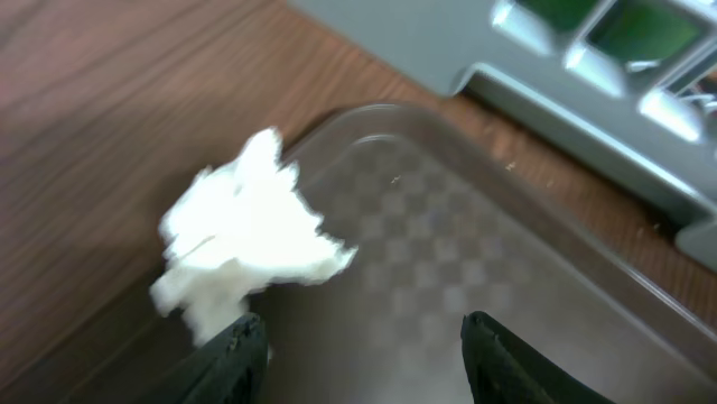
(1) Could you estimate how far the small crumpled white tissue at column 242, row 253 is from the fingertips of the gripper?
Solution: 65 millimeters.
